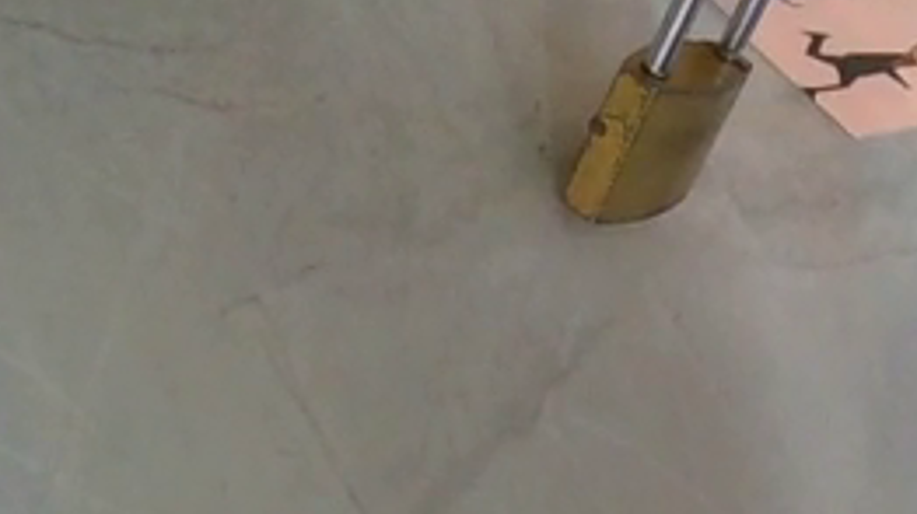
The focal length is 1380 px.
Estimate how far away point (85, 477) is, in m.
0.149
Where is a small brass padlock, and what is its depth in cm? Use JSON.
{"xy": [659, 124], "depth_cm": 21.0}
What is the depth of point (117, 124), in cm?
15.5
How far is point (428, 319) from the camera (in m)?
0.195
